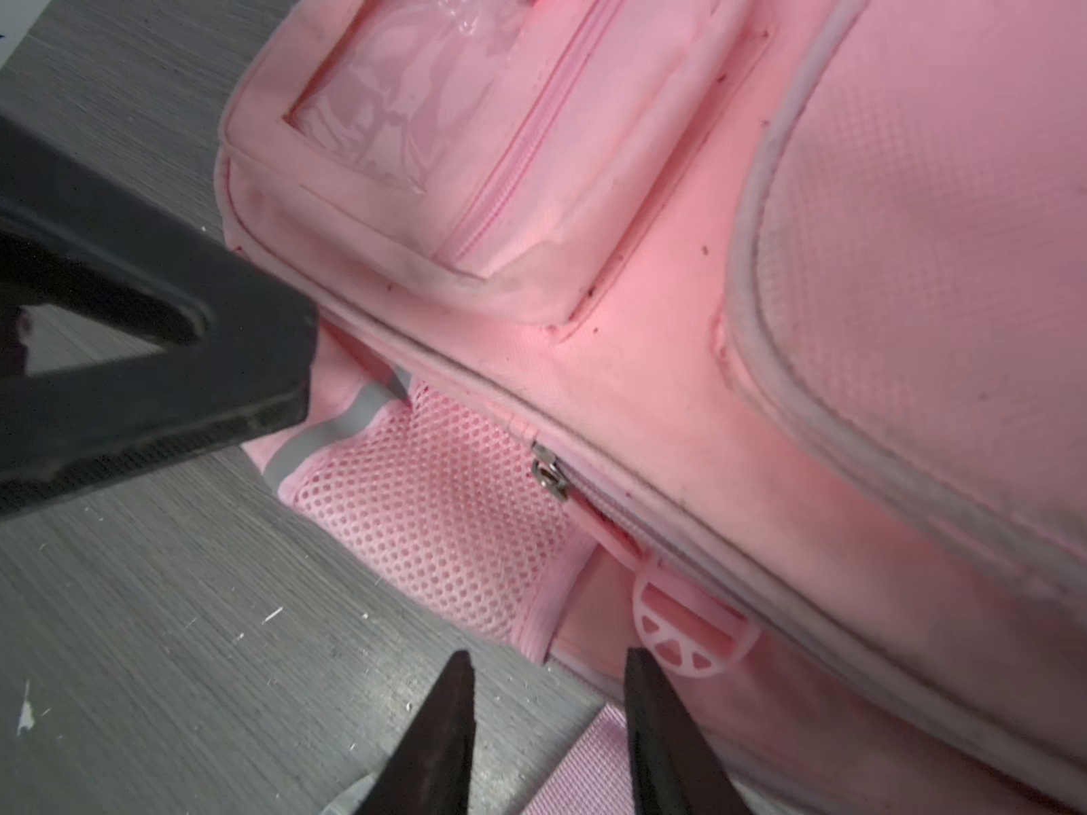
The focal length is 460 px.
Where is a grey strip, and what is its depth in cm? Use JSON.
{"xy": [352, 422], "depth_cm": 13.6}
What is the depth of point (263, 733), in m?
0.183
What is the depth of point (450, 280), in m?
0.126
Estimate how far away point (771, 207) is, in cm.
9.7
